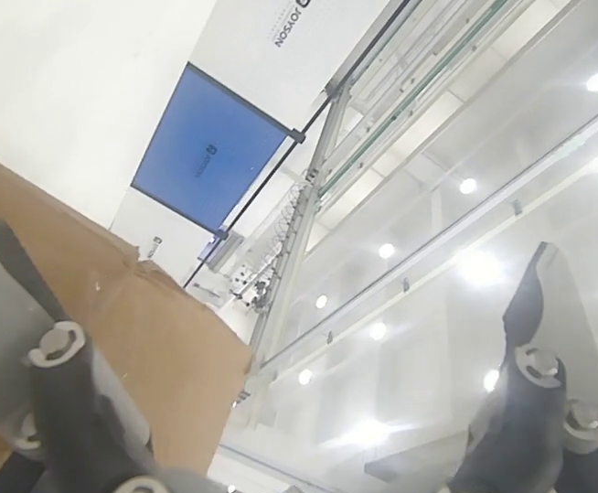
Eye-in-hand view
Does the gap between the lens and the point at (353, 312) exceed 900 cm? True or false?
false

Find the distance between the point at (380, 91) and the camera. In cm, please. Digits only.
644.6

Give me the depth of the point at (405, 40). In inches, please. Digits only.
235.9

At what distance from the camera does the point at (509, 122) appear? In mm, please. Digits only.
5135

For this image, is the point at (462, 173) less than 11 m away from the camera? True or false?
true

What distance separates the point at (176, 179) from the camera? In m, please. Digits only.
4.029

